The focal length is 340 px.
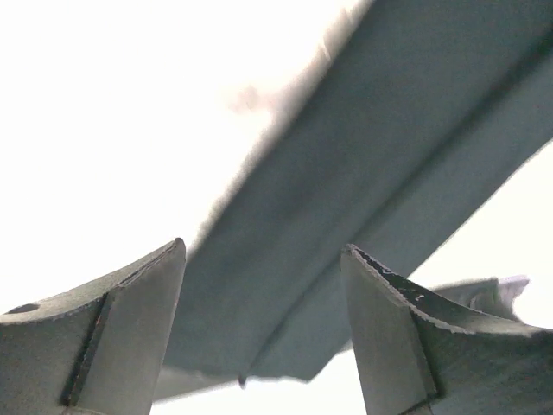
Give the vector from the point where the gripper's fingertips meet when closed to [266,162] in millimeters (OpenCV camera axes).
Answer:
(0, -49, 79)

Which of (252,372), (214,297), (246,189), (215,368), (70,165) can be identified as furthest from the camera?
(252,372)

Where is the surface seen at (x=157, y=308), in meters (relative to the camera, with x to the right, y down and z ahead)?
(-0.041, 0.034, 0.116)

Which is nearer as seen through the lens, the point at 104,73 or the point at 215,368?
the point at 104,73

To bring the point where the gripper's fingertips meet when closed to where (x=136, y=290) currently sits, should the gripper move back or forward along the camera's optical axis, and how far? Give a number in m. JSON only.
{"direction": "back", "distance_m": 0.051}

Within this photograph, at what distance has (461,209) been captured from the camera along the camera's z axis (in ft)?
1.09

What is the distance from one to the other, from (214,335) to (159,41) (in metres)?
0.26

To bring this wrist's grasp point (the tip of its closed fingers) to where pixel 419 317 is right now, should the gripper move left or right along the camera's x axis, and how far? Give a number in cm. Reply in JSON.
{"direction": "right", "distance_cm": 3.6}

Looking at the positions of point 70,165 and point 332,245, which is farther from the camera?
point 332,245

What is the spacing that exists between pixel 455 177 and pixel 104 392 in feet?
0.99

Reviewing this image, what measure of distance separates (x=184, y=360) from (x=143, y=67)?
27.9 centimetres

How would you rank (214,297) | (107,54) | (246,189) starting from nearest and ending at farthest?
(107,54) → (246,189) → (214,297)

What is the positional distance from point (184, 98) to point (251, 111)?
0.04m

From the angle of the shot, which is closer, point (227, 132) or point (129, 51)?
point (129, 51)

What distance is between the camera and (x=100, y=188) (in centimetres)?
20.3

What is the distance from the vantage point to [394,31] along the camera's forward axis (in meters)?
0.20

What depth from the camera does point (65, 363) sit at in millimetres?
66

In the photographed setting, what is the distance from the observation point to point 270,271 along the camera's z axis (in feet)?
0.98

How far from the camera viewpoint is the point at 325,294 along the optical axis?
13.69 inches

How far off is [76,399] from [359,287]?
3.36 inches

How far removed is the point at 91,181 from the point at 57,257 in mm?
65

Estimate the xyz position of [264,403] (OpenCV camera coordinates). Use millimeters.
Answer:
(-15, 273, 473)

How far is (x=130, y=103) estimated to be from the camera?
179 millimetres

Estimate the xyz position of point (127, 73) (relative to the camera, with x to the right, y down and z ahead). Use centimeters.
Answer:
(-7.5, -6.9, 17.0)

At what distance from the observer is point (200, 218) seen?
241 millimetres

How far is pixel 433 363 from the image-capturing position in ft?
0.20

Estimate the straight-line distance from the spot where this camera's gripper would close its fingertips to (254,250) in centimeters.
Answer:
12.8
